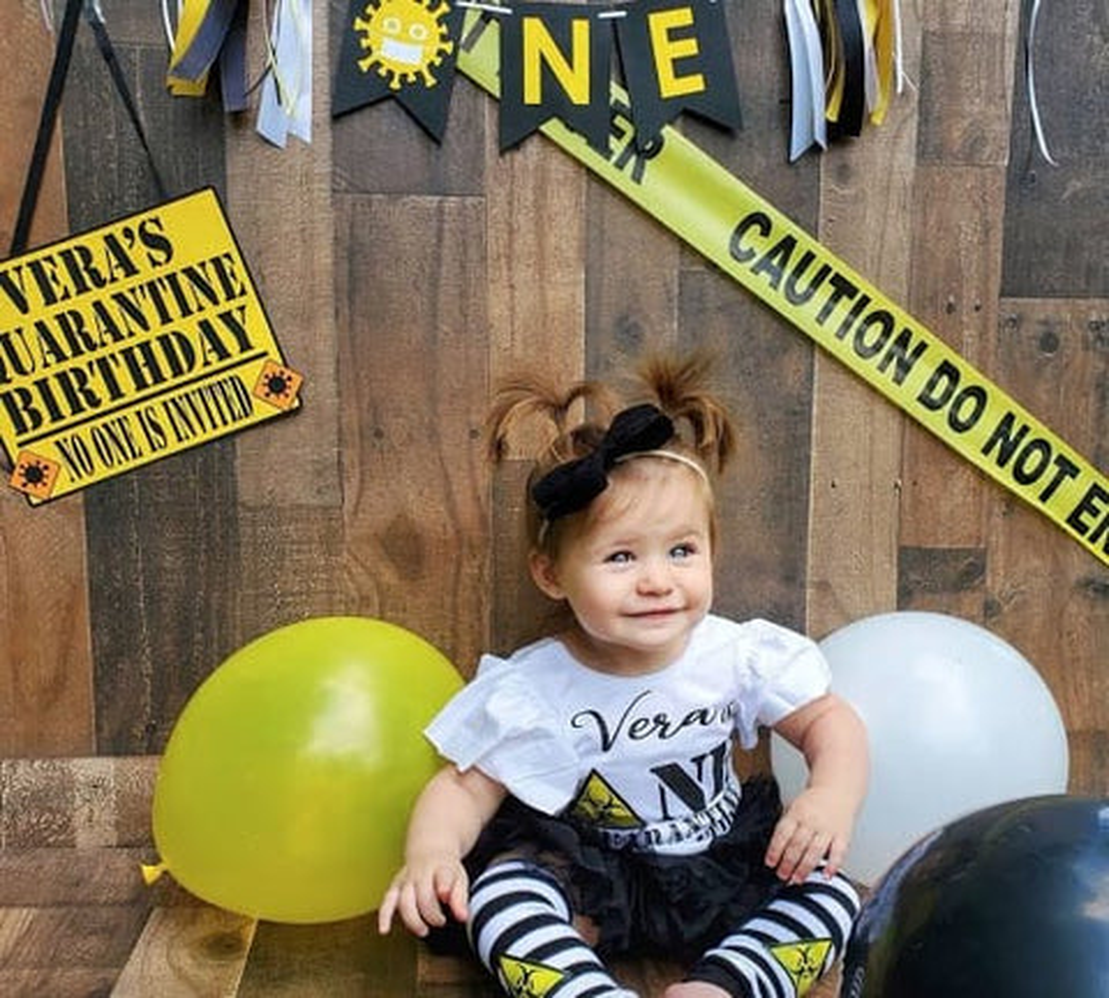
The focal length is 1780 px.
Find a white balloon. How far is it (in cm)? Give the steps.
Position in the image: (934, 728)
Edge pixels: (786, 800), (1033, 668)
Span in the image = √((1033 − 786)² + (800 − 668)²) = 280 px
Actual span ≈ 22.6 cm
Distance = focal length × actual span / span in the image = 1780 × 22.6 / 280 = 143.7 cm
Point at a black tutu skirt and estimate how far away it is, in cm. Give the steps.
Position in the image: (643, 876)
Edge pixels: (472, 876), (777, 881)
Span in the image = √((777 − 472)² + (881 − 876)²) = 305 px
Actual span ≈ 23.6 cm
Distance = focal length × actual span / span in the image = 1780 × 23.6 / 305 = 137.7 cm
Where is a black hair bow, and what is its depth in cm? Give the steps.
Position in the image: (601, 460)
Edge pixels: (539, 509), (661, 412)
Span in the image = √((661 − 539)² + (509 − 412)²) = 156 px
Actual span ≈ 11.7 cm
Distance = focal length × actual span / span in the image = 1780 × 11.7 / 156 = 133.5 cm
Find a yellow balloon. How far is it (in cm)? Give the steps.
Position in the image: (301, 770)
Edge pixels: (209, 902), (400, 629)
Span in the image = √((400 − 209)² + (902 − 629)²) = 333 px
Actual span ≈ 26.0 cm
Distance = focal length × actual span / span in the image = 1780 × 26.0 / 333 = 139.0 cm
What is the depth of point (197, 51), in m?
1.459
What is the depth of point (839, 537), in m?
1.617
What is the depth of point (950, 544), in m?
1.629
